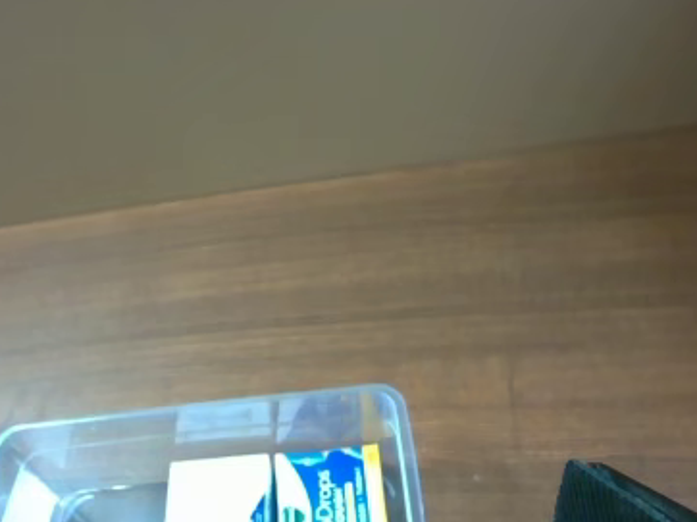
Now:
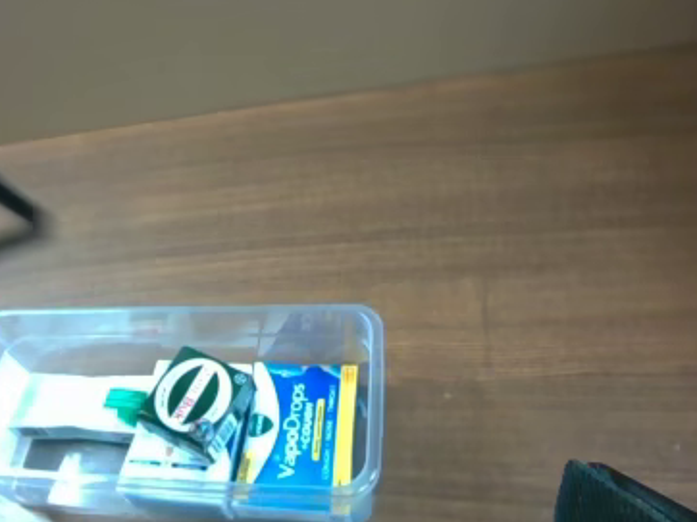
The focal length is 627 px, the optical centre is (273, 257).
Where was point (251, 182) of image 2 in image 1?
[278, 259]
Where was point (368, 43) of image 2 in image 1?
[390, 126]
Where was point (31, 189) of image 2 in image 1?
[62, 266]
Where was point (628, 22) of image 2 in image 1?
[642, 104]
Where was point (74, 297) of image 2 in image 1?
[105, 373]
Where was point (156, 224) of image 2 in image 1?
[186, 300]
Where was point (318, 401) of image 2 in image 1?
[346, 485]
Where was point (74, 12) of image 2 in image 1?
[111, 100]
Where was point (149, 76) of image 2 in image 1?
[180, 157]
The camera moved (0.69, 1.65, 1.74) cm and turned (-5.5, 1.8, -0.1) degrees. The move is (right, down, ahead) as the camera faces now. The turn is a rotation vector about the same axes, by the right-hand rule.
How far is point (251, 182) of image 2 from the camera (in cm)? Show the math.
Match in image 1: (278, 259)
Lens distortion: small
With the camera's turn undone = (278, 259) rotated by (5.5, -1.8, 0.1) degrees = (258, 199)
Shift in y = 199 - 182 = 17 px
Pixels from centre = 199 - 257 = -58 px
Depth = (focal length * move down - pixels from centre * move ahead) / shift = (627 * 1.65 - (-58) * 1.74) / 17 = (1034.55 - (-100.92)) / 17 = 1135.47 / 17 = 66.8 cm
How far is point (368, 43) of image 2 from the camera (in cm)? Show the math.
Match in image 1: (390, 126)
Lens distortion: small
With the camera's turn undone = (390, 126) rotated by (5.5, -1.8, 0.1) degrees = (373, 63)
Shift in y = 63 - 43 = 20 px
Pixels from centre = 63 - 257 = -194 px
Depth = (focal length * move down - pixels from centre * move ahead) / shift = (627 * 1.65 - (-194) * 1.74) / 20 = (1034.55 - (-337.56)) / 20 = 1372.11 / 20 = 68.6 cm
